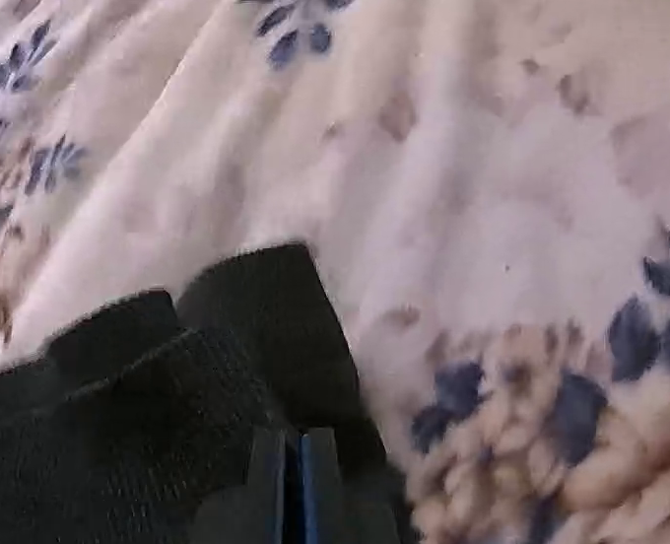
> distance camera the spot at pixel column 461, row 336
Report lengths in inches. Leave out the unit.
7.6
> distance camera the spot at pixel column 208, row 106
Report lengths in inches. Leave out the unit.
9.9
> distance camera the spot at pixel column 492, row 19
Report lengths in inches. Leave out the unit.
9.3
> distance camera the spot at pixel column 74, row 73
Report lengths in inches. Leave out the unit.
11.1
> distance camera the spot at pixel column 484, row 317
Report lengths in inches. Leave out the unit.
7.6
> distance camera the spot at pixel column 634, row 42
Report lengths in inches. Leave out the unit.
8.5
